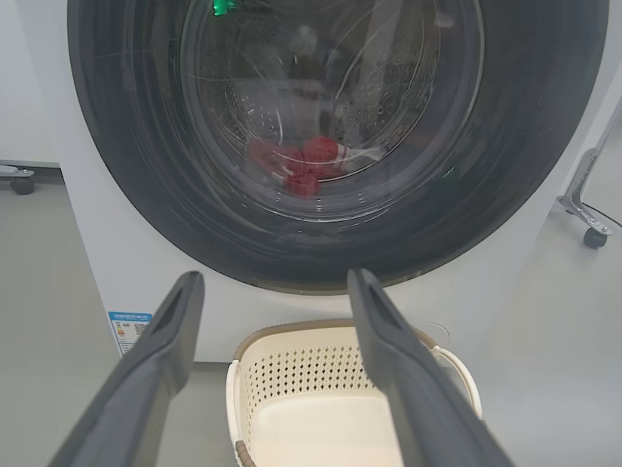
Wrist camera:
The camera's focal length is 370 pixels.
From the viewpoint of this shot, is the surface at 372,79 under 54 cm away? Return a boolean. True
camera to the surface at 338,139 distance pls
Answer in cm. 45.8 cm.
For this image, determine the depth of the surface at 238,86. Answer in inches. 15.5 in.
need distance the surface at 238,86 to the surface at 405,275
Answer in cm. 27.7 cm.
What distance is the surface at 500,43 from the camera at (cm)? 32.2 cm.
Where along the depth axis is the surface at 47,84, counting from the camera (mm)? 309 mm.
